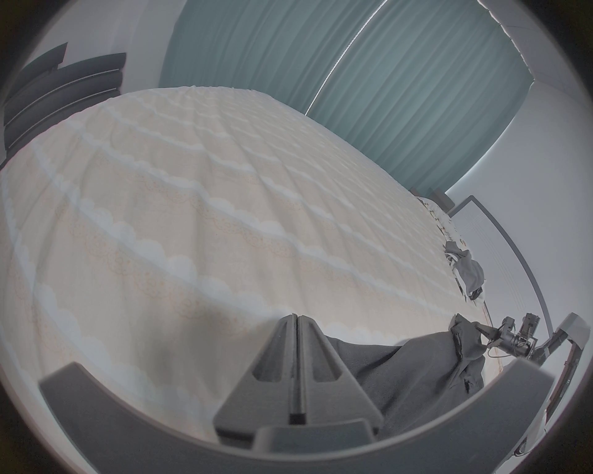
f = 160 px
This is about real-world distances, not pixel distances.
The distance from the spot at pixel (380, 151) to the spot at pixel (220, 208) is 64.7 in.
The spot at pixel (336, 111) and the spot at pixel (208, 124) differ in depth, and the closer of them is the spot at pixel (208, 124).
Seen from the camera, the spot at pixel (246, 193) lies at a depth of 6.9 in.
